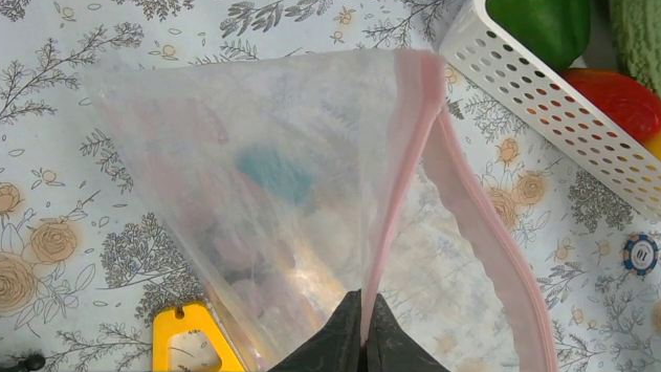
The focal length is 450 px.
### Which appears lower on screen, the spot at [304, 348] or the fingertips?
The spot at [304, 348].

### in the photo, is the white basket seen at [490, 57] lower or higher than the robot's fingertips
Higher.

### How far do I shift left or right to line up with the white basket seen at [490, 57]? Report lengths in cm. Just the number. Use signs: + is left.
-8.9

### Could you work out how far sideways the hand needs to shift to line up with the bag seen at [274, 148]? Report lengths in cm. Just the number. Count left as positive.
6.4

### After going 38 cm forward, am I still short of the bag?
Nope.

